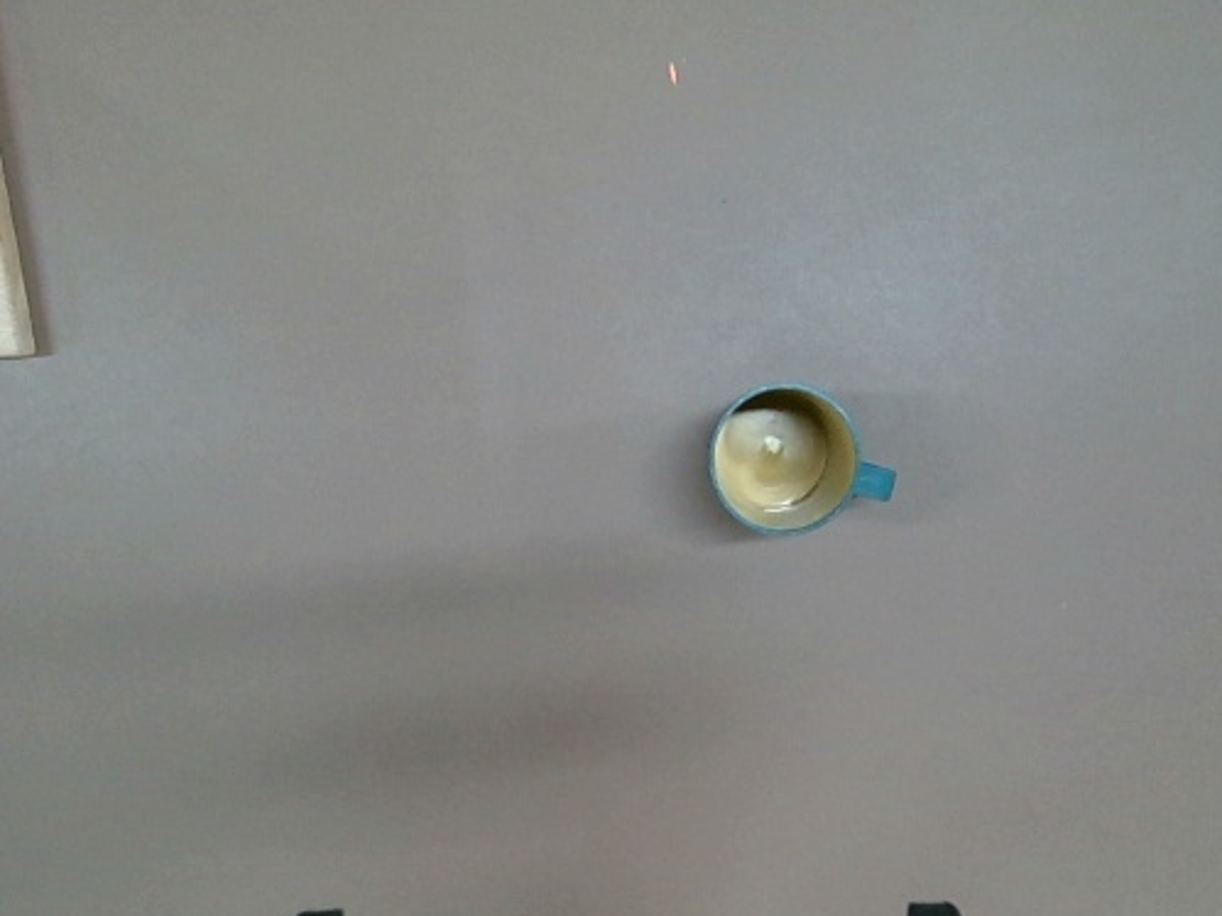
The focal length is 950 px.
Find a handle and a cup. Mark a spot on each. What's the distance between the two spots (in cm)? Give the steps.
Handle: pixel (873, 483), depth ≈ 58.1 cm
Cup: pixel (787, 466), depth ≈ 60.6 cm
Gap across the image ≈ 5.2 cm
Depth gap = 60.6 − 58.1 = 2.5 cm
Total distance = √(gap across the image² + depth gap²) = √(5.2² + 2.5²) = 5.8 cm
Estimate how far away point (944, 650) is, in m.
0.625
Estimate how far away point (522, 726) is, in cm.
64.0
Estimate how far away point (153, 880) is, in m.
0.665
